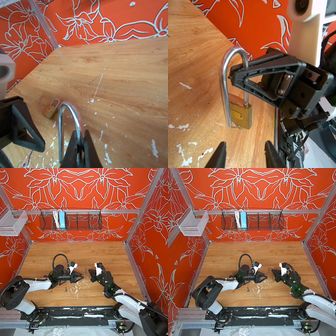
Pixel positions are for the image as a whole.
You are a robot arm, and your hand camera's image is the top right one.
Input: Is the separation between the brass padlock at <241, 116> and the tool tip below 4in?
Output: yes
